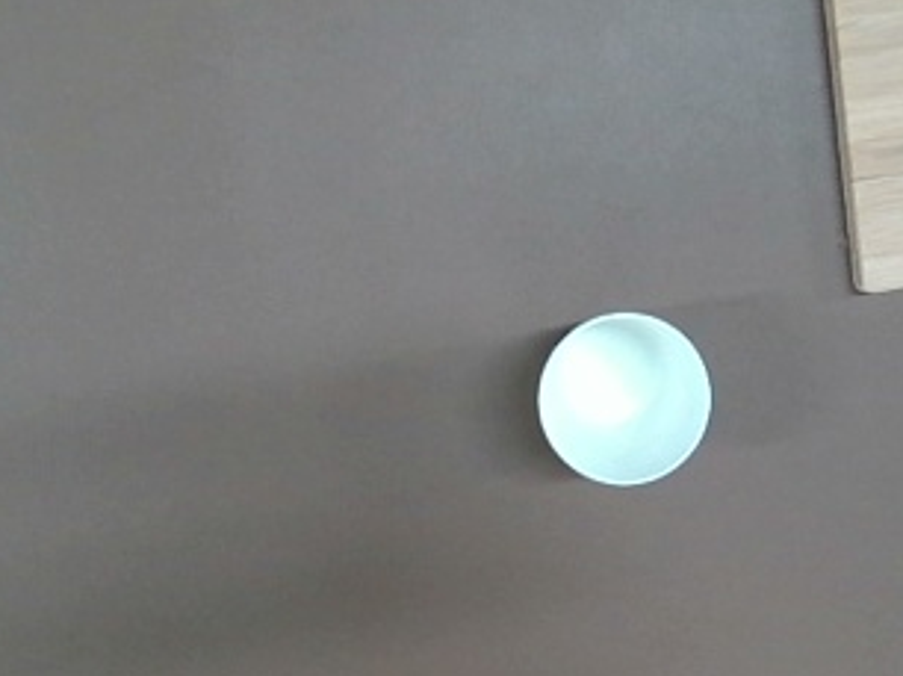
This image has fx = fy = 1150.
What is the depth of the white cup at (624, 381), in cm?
51.8
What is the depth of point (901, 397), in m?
0.588
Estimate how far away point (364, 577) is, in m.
0.604
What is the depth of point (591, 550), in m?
0.603
